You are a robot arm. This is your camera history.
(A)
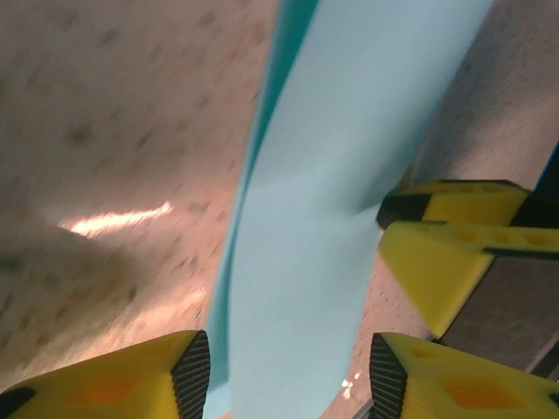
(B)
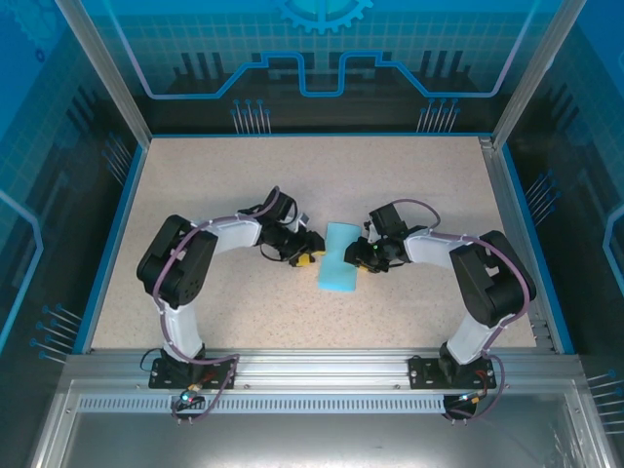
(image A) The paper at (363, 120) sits 0.134 metres from the camera.
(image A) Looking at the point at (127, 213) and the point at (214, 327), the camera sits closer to the point at (127, 213).
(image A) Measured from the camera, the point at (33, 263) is 0.073 metres away.
